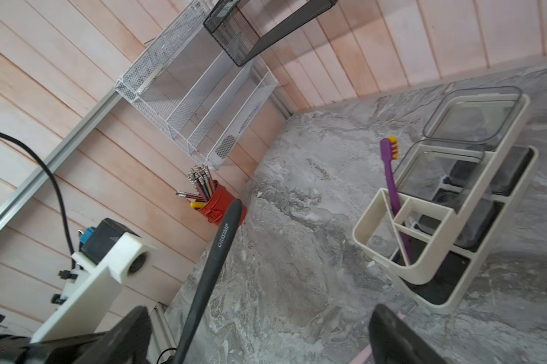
The purple toothbrush at pixel (391,178) — left of the gripper or not?
=> no
Compute the distance along the gripper's forward axis from the finger tips to the purple toothbrush at pixel (391,178). Give it in m.
=> 0.194 m
Robot, how far forward along the tool axis is the holder at pixel (365,215) from your fingertips, in m?
=> 0.194 m
How far do I shift left or right to line up with the holder at pixel (365,215), in m?
=> right by 0.126 m
